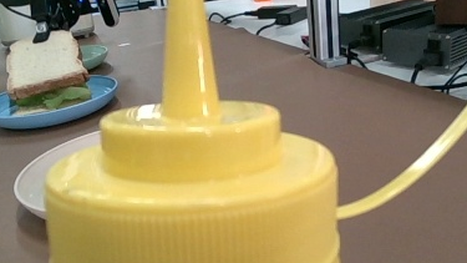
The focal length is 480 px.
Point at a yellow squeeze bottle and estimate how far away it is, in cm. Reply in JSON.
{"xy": [193, 234], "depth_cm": 7.5}
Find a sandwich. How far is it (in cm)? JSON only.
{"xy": [46, 72], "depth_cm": 70.5}
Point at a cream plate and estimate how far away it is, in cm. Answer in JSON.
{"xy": [30, 183], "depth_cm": 45.2}
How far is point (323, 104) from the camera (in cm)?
62.6
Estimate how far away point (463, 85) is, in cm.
59.9
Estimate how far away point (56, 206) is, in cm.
8.2
